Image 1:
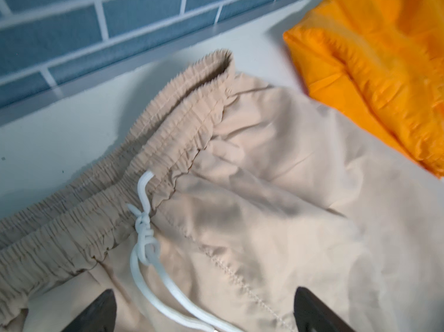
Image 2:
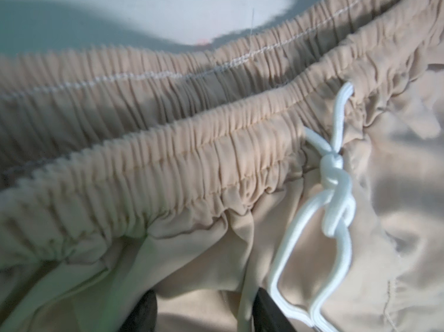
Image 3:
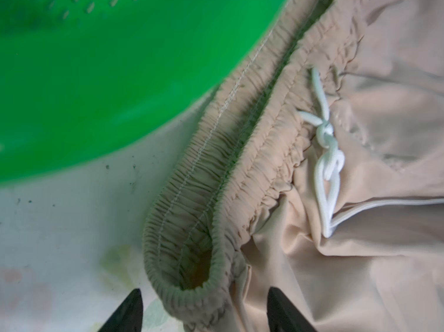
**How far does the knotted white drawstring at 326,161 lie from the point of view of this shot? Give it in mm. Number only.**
143

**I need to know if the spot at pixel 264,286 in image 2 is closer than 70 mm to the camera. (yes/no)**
no

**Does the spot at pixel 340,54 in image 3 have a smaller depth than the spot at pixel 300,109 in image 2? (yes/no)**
no

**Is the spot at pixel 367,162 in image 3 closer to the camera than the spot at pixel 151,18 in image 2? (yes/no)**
no

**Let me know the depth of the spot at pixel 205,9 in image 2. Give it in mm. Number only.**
93

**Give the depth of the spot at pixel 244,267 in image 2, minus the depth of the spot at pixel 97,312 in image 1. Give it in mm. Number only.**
29

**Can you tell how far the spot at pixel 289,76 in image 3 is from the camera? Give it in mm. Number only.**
143

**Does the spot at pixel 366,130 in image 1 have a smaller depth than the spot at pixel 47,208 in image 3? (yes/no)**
no

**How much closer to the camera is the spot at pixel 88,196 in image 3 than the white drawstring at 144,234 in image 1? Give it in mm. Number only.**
49

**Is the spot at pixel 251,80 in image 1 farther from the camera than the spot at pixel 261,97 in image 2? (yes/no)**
yes

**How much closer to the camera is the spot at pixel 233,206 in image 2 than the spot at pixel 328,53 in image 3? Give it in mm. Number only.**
59

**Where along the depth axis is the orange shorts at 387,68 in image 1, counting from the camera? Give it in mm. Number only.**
268

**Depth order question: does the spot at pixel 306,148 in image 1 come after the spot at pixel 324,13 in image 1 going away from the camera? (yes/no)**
no

